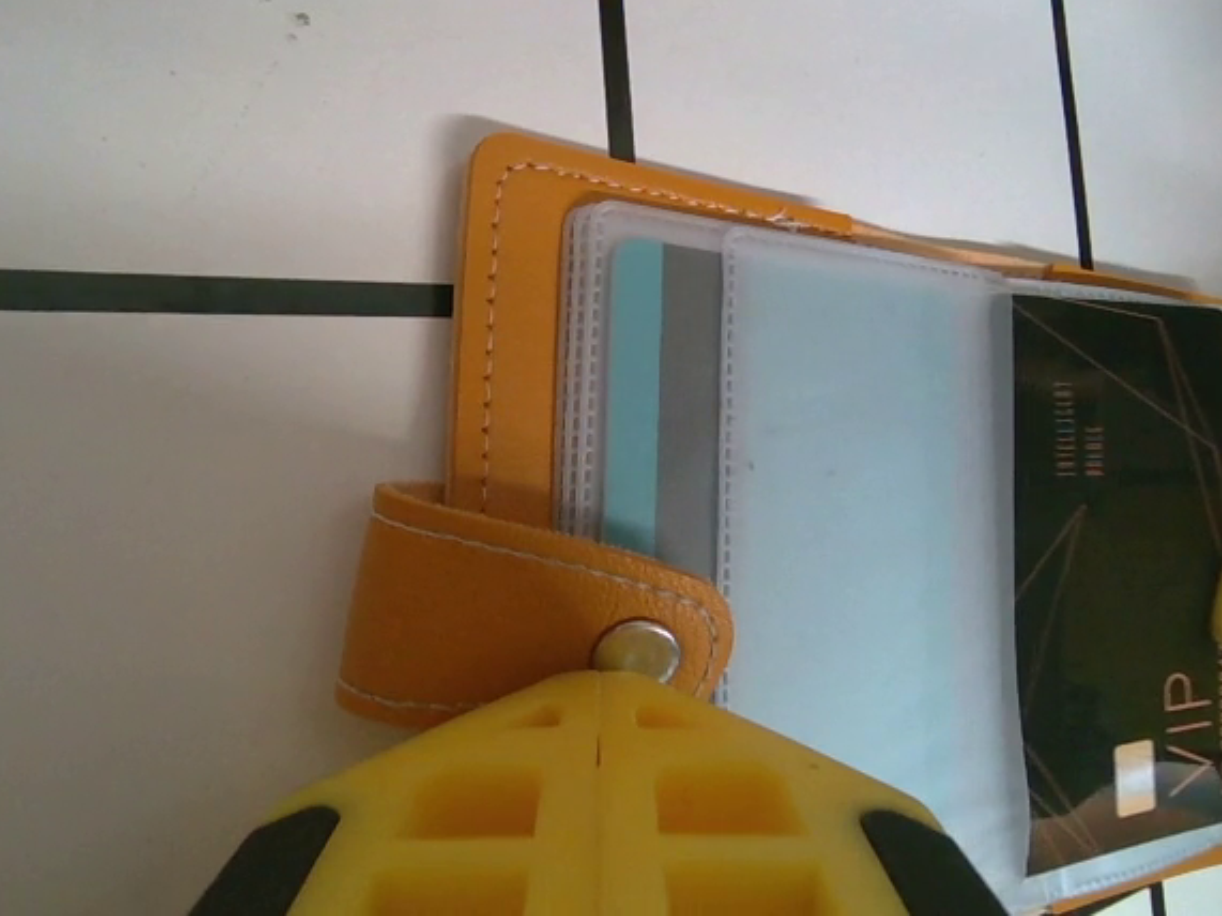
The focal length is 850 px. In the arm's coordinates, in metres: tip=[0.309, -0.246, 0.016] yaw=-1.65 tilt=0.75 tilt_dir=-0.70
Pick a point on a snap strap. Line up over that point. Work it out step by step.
Snap strap: pixel (529, 606)
Going straight down, the gripper lands at: (562, 699)
Gap right in the image ~ -0.010 m
Gap up in the image ~ 0.013 m
Image right, in the arm's axes = (cos(yaw), sin(yaw)) = (cos(-1.65), sin(-1.65)) = (-0.079, -0.997)
Image up, in the arm's axes = (-sin(yaw), cos(yaw)) = (0.997, -0.079)
Move = gap right * image right + gap up * image up = -0.010 * (-0.079, -0.997) + 0.013 * (0.997, -0.079) = (0.014, 0.009) m
Target = tip + move = (0.309, -0.246) + (0.014, 0.009) = (0.323, -0.237) m
Distance to move = sqrt(0.014**2 + 0.009**2) = 0.017 m
Already lined up (within 0.02 m)? 0.017 < 0.02, so yes
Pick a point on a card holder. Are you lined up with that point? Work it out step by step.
Card holder: pixel (516, 362)
Going straight down, the gripper lands at: (562, 699)
Gap right in the image ~ -0.009 m
Gap up in the image ~ 0.039 m
Image right, in the arm's axes = (cos(yaw), sin(yaw)) = (cos(-1.65), sin(-1.65)) = (-0.079, -0.997)
Image up, in the arm's axes = (-sin(yaw), cos(yaw)) = (0.997, -0.079)
Move = gap right * image right + gap up * image up = -0.009 * (-0.079, -0.997) + 0.039 * (0.997, -0.079) = (0.040, 0.006) m
Target = tip + move = (0.309, -0.246) + (0.040, 0.006) = (0.349, -0.240) m
Distance to move = sqrt(0.040**2 + 0.006**2) = 0.040 m
Lined up (within 0.02 m)? 0.040 >= 0.02, so no
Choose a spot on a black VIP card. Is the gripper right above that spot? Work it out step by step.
Black VIP card: pixel (1116, 598)
Going straight down, the gripper lands at: (562, 699)
Gap right in the image ~ 0.088 m
Gap up in the image ~ 0.009 m
Image right, in the arm's axes = (cos(yaw), sin(yaw)) = (cos(-1.65), sin(-1.65)) = (-0.079, -0.997)
Image up, in the arm's axes = (-sin(yaw), cos(yaw)) = (0.997, -0.079)
Move = gap right * image right + gap up * image up = 0.088 * (-0.079, -0.997) + 0.009 * (0.997, -0.079) = (0.002, -0.088) m
Target = tip + move = (0.309, -0.246) + (0.002, -0.088) = (0.311, -0.334) m
Distance to move = sqrt(0.002**2 + (-0.088)**2) = 0.088 m
Lined up (within 0.02 m)? 0.088 >= 0.02, so no
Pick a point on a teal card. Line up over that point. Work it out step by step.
Teal card: pixel (638, 405)
Going straight down, the gripper lands at: (562, 699)
Gap right in the image ~ 0.005 m
Gap up in the image ~ 0.035 m
Image right, in the arm's axes = (cos(yaw), sin(yaw)) = (cos(-1.65), sin(-1.65)) = (-0.079, -0.997)
Image up, in the arm's axes = (-sin(yaw), cos(yaw)) = (0.997, -0.079)
Move = gap right * image right + gap up * image up = 0.005 * (-0.079, -0.997) + 0.035 * (0.997, -0.079) = (0.035, -0.008) m
Target = tip + move = (0.309, -0.246) + (0.035, -0.008) = (0.344, -0.254) m
Distance to move = sqrt(0.035**2 + (-0.008)**2) = 0.036 m
Already lined up (within 0.02 m)? 0.036 >= 0.02, so no
